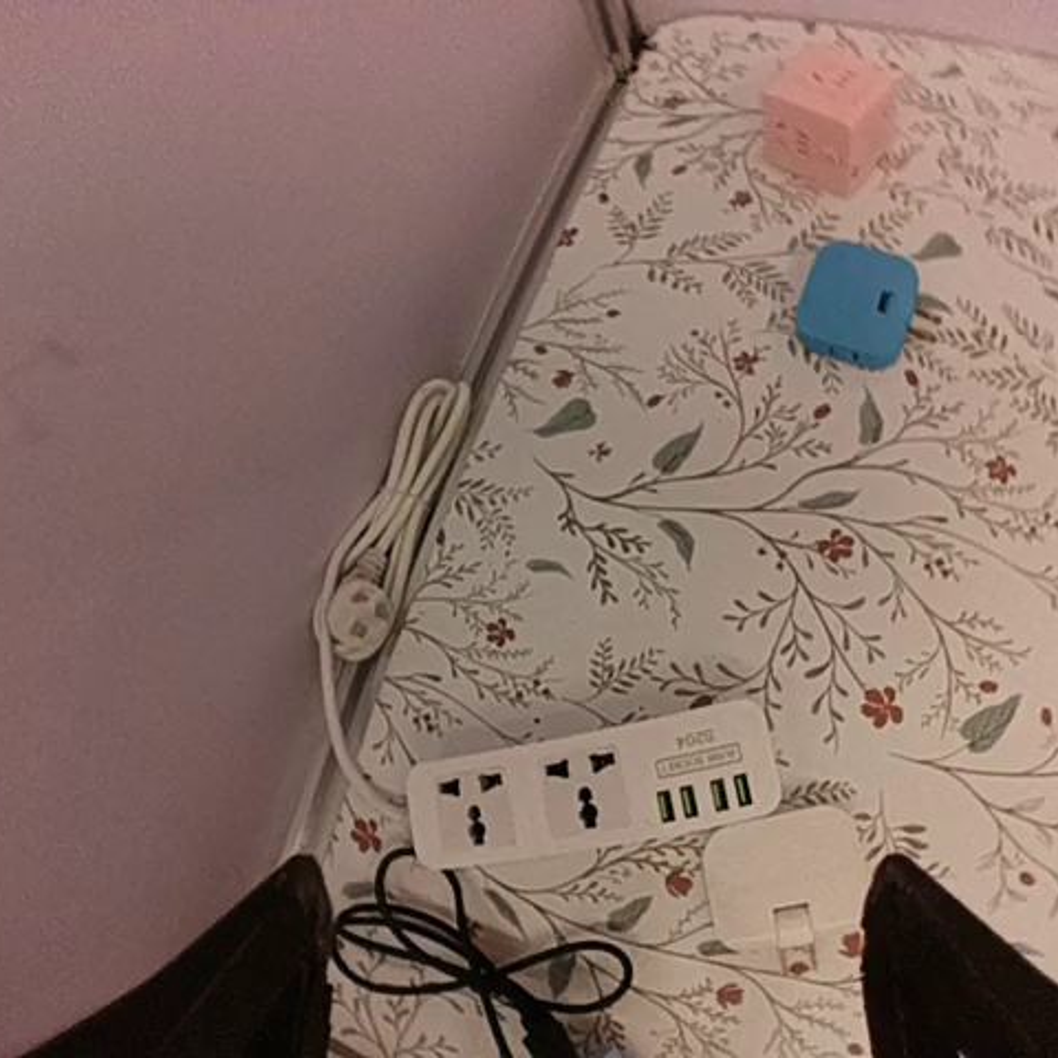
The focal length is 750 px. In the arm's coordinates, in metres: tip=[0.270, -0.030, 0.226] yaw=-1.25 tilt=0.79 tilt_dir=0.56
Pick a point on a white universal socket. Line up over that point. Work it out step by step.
White universal socket: pixel (684, 772)
Going straight down, the gripper lands at: (716, 816)
Gap right in the image ≈ -0.013 m
Gap up in the image ≈ 0.018 m
Image right, in the arm's axes = (cos(yaw), sin(yaw)) = (cos(-1.25), sin(-1.25)) = (0.315, -0.949)
Image up, in the arm's axes = (-sin(yaw), cos(yaw)) = (0.949, 0.315)
Move = gap right × image right + gap up × image up = -0.013 × (0.315, -0.949) + 0.018 × (0.949, 0.315) = (0.013, 0.018) m
New position = tip + move = (0.270, -0.030) + (0.013, 0.018) = (0.283, -0.012) m
Length of the move = √(0.013² + 0.018²) = 0.022 m
Lined up before the move (within 0.02 m)? 0.022 ≥ 0.02, so no
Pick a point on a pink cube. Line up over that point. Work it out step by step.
Pink cube: pixel (832, 104)
Going straight down, the gripper lands at: (716, 816)
Gap right in the image ≈ 0.085 m
Gap up in the image ≈ 0.341 m
Image right, in the arm's axes = (cos(yaw), sin(yaw)) = (cos(-1.25), sin(-1.25)) = (0.315, -0.949)
Image up, in the arm's axes = (-sin(yaw), cos(yaw)) = (0.949, 0.315)
Move = gap right × image right + gap up × image up = 0.085 × (0.315, -0.949) + 0.341 × (0.949, 0.315) = (0.350, 0.027) m
New position = tip + move = (0.270, -0.030) + (0.350, 0.027) = (0.620, -0.003) m
Length of the move = √(0.350² + 0.027²) = 0.351 m
Lined up before the move (within 0.02 m)? 0.351 ≥ 0.02, so no
